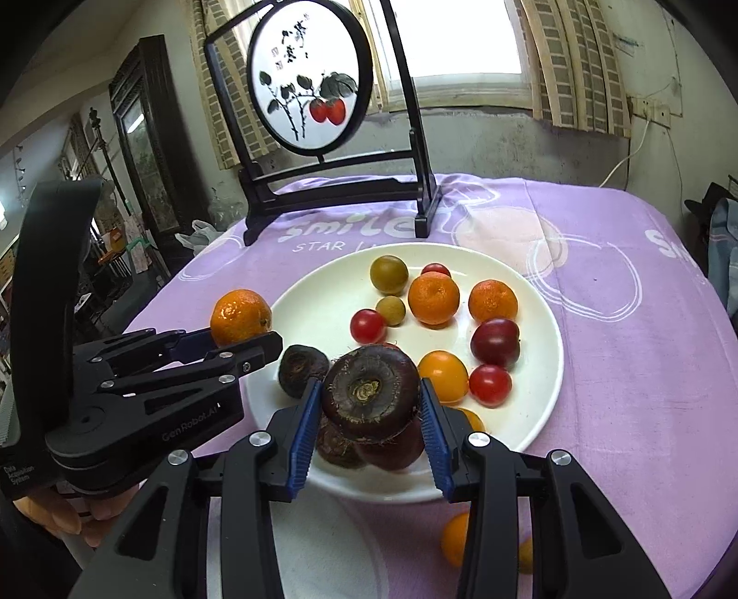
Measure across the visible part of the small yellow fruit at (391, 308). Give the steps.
Physical size ≈ 2.6 cm
Opposite edges: (382, 298), (402, 321)
Size in pixels = √((402 − 382)² + (321 − 298)²) = 30 px
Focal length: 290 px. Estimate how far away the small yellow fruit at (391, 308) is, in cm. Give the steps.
Distance from the camera = focal length × physical size / size in pixels = 290 × 2.6 / 30 = 25.1 cm
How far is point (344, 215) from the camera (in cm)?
47.8
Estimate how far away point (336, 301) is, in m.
0.296
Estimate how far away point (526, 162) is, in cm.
78.7
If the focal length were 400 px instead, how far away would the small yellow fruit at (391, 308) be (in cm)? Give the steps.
Distance from the camera = focal length × physical size / size in pixels = 400 × 2.6 / 30 = 34.7 cm
